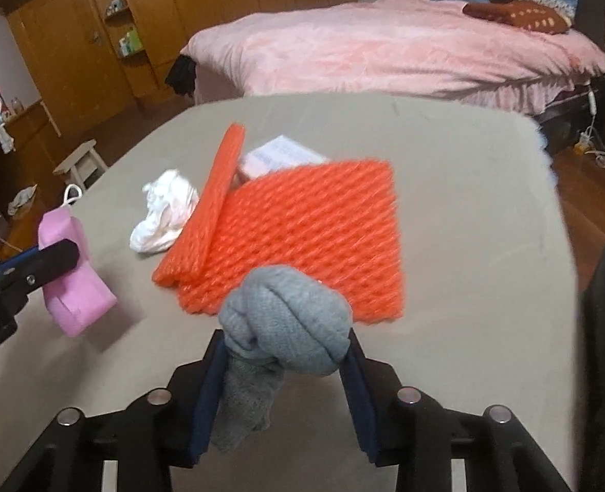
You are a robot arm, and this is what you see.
[request] Find the knotted grey sock and give the pixel. If something is missing from the image, reply "NOT_FOUND".
[reply] 283,322
[request] Now determine: point 511,375 or point 371,246, which is farther from the camera?
[reply] Point 371,246
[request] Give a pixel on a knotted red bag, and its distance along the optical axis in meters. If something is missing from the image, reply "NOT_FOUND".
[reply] NOT_FOUND
[request] How far away does point 433,319 sit from the point where this was shot?
[reply] 0.164 m
[request] Locate the small white box and estimate the distance from the camera (meters). If something is missing from the image, reply "NOT_FOUND".
[reply] 283,157, 0.253 m
